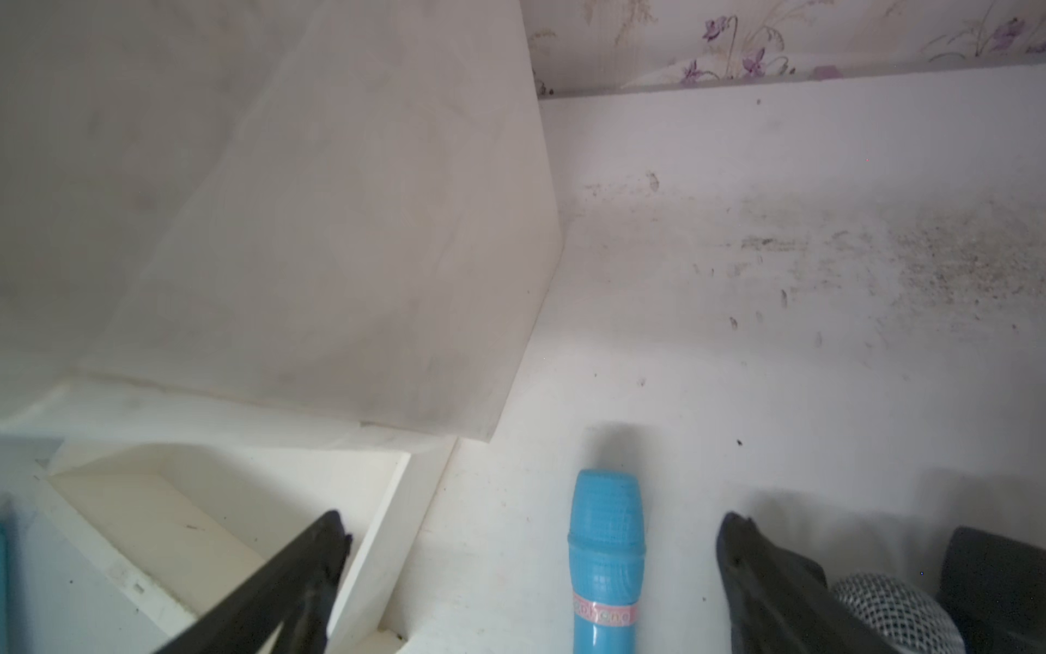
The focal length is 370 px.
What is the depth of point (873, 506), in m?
0.220
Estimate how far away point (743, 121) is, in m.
0.318
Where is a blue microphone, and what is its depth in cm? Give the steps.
Position in the image: (608, 546)
Edges: (569, 561), (644, 561)
Span in the image = 644 - 569 = 75 px
Actual span ≈ 4.1 cm
Distance = focal length × actual span / span in the image = 370 × 4.1 / 75 = 20.2 cm
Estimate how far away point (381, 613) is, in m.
0.245
